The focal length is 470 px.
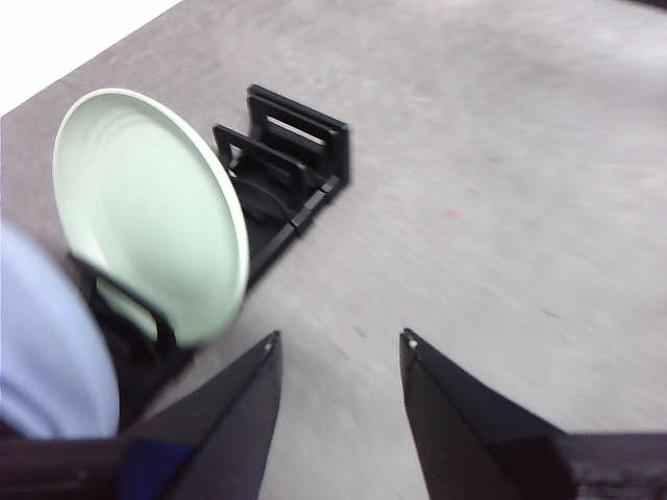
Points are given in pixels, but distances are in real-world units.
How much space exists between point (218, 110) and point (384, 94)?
0.204m

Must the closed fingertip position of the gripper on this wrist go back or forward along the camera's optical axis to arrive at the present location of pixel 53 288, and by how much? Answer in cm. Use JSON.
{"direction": "forward", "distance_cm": 12.5}

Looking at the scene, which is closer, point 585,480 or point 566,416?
point 585,480

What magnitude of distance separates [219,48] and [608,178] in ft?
1.675

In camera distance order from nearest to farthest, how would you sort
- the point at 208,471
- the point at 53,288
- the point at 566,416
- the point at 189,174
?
the point at 208,471 → the point at 53,288 → the point at 189,174 → the point at 566,416

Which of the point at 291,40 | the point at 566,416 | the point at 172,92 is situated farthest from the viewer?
the point at 291,40

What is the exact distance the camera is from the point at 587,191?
1.593ft

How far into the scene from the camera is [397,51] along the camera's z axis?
0.628 meters

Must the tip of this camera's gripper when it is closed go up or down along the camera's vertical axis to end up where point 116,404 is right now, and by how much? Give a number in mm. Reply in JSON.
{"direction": "down", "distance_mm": 66}

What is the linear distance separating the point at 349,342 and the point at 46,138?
444 mm

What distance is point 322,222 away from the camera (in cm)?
48.0

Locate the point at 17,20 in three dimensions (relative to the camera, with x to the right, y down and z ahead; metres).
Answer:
(-0.380, -0.271, 0.552)

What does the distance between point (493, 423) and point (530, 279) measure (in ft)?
1.244

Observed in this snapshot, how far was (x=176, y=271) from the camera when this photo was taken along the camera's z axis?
14.96 inches

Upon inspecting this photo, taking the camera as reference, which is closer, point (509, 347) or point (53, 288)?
point (53, 288)

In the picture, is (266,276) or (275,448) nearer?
(275,448)

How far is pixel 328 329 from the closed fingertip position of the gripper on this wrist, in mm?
284

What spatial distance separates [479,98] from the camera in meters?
0.571

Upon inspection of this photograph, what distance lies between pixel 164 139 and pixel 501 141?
0.363m

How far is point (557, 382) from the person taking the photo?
38.0cm

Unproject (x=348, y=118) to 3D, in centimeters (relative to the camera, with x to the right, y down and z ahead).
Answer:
(0.9, -15.8, 56.3)

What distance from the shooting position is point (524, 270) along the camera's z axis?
17.21 inches

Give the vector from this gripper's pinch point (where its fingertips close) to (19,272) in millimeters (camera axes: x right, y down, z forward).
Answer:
(-200, -13, 163)

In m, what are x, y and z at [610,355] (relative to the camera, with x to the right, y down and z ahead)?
(0.221, 0.086, 0.391)

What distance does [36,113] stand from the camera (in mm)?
590

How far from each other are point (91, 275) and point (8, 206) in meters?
0.200

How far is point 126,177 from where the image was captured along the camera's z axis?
374mm
